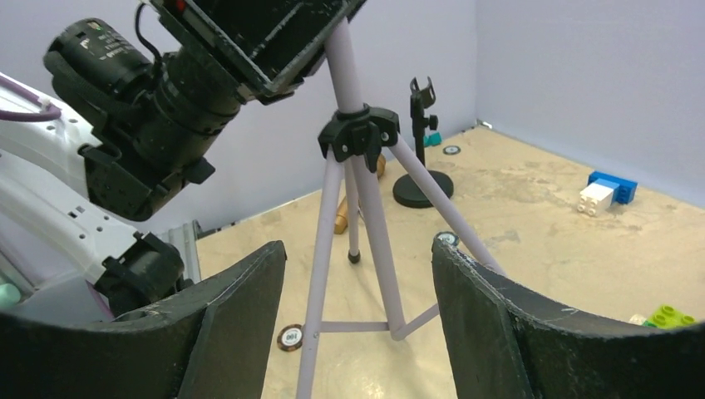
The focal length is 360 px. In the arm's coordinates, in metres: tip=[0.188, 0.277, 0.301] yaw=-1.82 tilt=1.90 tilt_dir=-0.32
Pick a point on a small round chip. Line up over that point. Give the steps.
Small round chip: pixel (289, 338)
Going straight down, the gripper lands: below the picture
Error right in the picture ~ -0.135 m
Error up in the picture ~ 0.214 m
Picture right, in the arm's axes = (cos(yaw), sin(yaw)) = (cos(-1.82), sin(-1.82)) = (-0.247, -0.969)
Picture up, in the arm's axes = (-sin(yaw), cos(yaw)) = (0.969, -0.247)
Move = error right * picture right + error up * picture up = -0.135 * (-0.247, -0.969) + 0.214 * (0.969, -0.247) = (0.241, 0.078) m
Target = tip + move = (0.188, 0.277) + (0.241, 0.078) = (0.429, 0.355) m
Length of the move = sqrt(0.241**2 + 0.078**2) = 0.253 m
Lined up before the move (within 0.02 m)? 0.253 >= 0.02, so no
